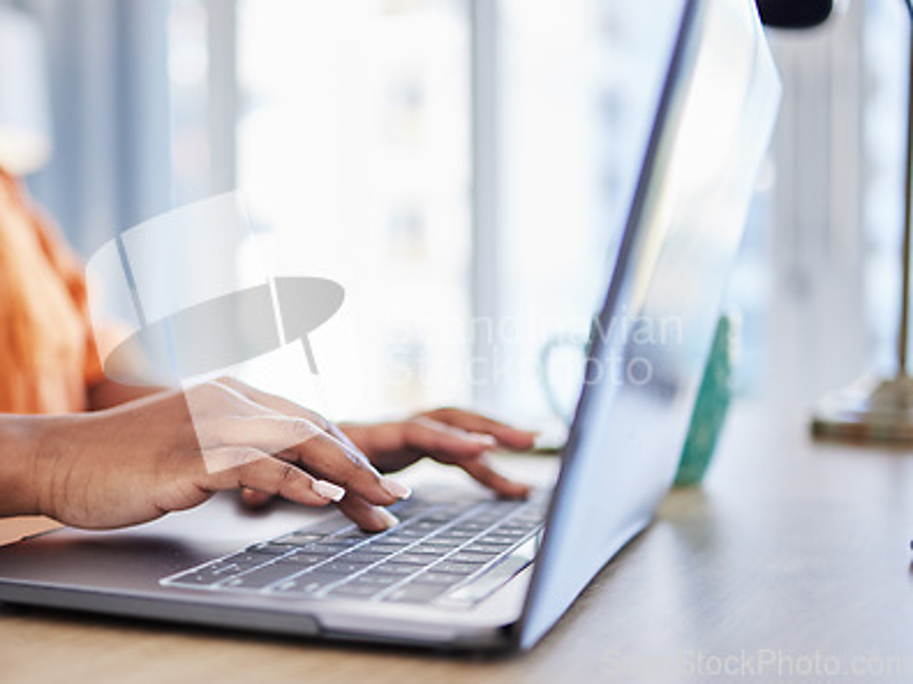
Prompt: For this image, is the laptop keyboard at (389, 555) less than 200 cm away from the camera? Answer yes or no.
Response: yes

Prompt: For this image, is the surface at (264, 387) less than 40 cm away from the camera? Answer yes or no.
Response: no

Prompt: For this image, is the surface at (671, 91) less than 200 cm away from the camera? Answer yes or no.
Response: yes

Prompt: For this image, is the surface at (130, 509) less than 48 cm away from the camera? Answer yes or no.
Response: no

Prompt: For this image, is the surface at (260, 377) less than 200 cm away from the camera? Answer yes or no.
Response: yes

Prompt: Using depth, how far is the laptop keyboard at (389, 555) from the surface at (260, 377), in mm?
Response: The direct distance between the laptop keyboard at (389, 555) and the surface at (260, 377) works out to 145 mm.

